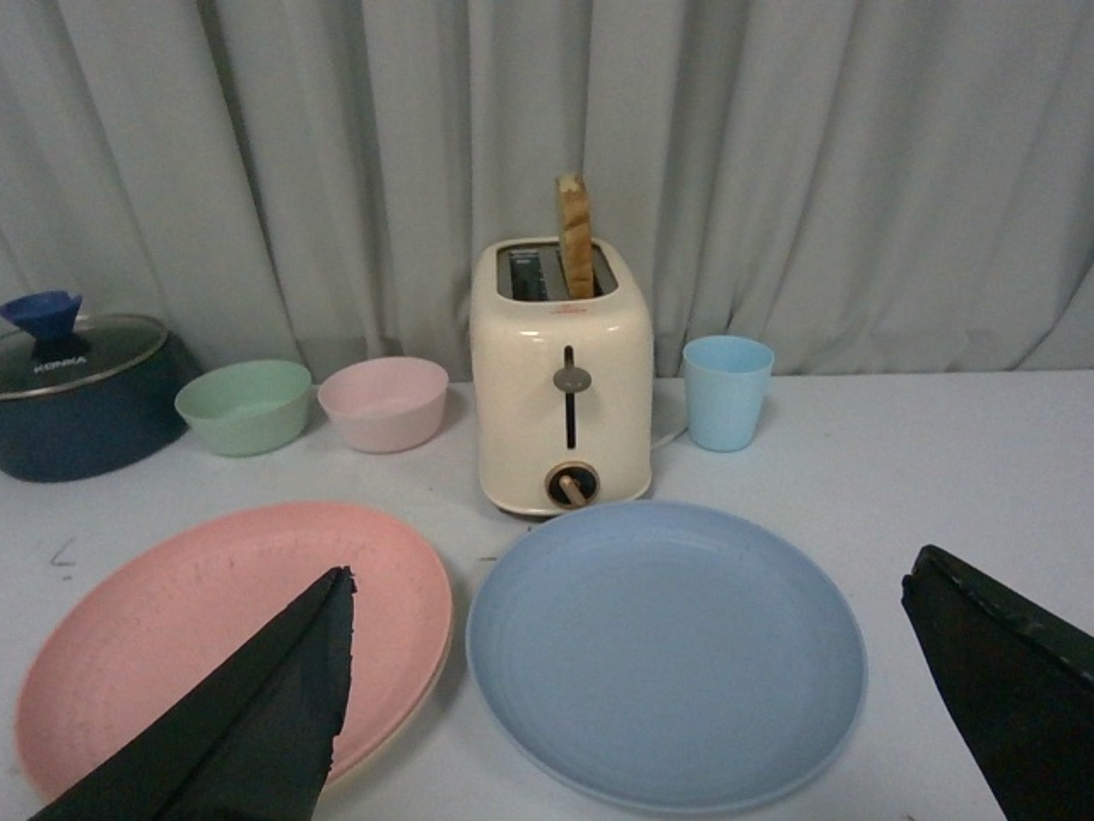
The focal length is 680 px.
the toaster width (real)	126 millimetres
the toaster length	197 millimetres
